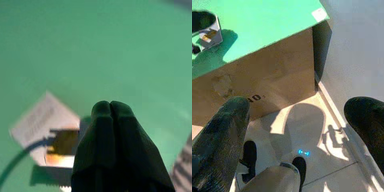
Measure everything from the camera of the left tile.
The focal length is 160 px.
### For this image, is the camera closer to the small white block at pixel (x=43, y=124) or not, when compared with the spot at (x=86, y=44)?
Yes

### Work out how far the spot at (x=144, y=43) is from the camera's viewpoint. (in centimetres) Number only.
19.4

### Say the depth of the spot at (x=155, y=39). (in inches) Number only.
7.7

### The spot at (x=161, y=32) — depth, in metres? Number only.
0.201

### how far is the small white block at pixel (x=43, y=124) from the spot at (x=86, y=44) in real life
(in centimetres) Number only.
10.6

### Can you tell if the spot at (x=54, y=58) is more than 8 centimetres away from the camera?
Yes

